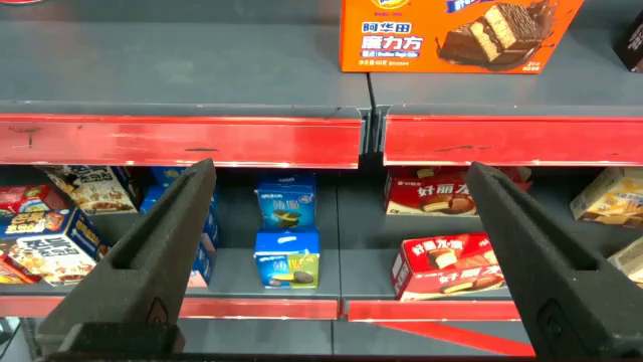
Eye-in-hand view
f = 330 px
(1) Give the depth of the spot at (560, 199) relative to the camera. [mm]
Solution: 681mm.
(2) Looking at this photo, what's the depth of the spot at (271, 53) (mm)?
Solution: 306mm.
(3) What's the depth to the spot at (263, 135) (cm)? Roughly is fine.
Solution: 26cm.
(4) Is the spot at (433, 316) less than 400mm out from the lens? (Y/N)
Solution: N.
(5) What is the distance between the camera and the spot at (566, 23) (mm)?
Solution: 249mm.
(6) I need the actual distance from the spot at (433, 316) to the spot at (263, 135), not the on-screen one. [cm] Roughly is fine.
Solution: 48cm.
